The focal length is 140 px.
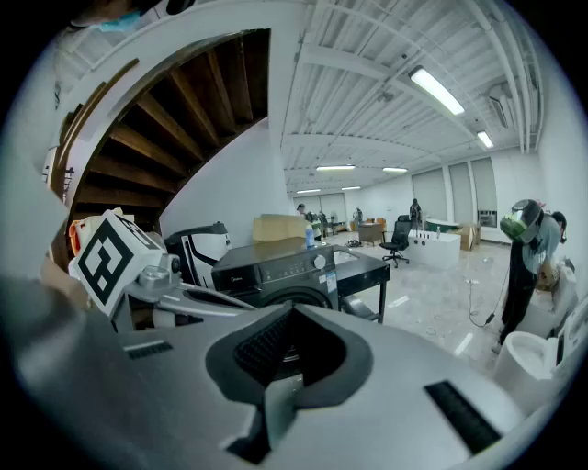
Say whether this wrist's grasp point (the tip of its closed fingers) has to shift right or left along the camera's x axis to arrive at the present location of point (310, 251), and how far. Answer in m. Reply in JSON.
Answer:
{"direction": "right", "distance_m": 0.078}

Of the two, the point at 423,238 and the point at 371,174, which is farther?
the point at 371,174

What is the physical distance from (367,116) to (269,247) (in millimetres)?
2695

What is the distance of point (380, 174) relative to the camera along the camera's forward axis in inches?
191.62

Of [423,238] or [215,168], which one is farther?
[423,238]

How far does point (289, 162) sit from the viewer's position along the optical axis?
3491 mm

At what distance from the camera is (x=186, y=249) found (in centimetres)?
110.3

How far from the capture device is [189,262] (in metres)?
1.114

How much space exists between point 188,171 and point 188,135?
18.40 inches

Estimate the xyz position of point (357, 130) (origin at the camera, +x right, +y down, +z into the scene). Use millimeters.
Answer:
(1241, -2107, 2244)

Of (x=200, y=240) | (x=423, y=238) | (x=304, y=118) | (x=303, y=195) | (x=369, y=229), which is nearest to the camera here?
(x=200, y=240)

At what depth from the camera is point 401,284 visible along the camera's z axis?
2034mm

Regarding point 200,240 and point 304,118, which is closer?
point 200,240

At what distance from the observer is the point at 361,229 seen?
4699 mm

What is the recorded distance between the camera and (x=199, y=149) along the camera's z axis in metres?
1.304

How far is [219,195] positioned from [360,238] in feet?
15.237

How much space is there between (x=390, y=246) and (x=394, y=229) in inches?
23.02

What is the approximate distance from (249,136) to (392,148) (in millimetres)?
3510

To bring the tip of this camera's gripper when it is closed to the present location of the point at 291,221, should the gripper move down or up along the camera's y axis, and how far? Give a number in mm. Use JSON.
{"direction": "up", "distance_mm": 187}

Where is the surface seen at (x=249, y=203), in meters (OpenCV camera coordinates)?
(-0.574, -0.405, 1.647)

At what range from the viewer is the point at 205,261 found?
116.3 cm

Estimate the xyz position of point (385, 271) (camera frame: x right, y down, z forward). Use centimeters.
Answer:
(70.2, 27.7, 95.9)

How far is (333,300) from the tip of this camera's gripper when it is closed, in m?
0.700

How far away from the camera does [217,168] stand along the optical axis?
1487 mm

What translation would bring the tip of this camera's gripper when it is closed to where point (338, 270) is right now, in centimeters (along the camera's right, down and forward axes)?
(34.5, 22.0, 94.6)

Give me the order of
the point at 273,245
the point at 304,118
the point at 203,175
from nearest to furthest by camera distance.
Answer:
the point at 273,245
the point at 203,175
the point at 304,118

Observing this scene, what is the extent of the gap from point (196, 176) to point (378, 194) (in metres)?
6.351
